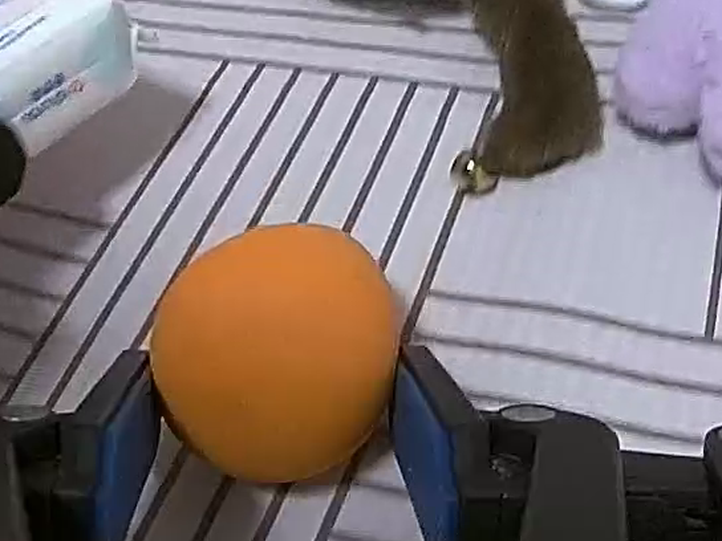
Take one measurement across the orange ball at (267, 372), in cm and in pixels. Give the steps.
True span ≈ 3.8 cm
Endpoints: (248, 483), (294, 224)
Span in the image = √((294 - 248)² + (483 - 224)²) = 263 px
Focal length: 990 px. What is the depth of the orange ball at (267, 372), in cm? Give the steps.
Depth = focal length × true span / span in the image = 990 × 3.8 / 263 = 14.3 cm
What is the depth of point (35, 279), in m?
0.21
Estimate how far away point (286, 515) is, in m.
0.15
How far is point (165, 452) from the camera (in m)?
0.17
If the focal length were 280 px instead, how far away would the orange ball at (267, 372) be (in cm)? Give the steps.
Depth = focal length × true span / span in the image = 280 × 3.8 / 263 = 4.0 cm
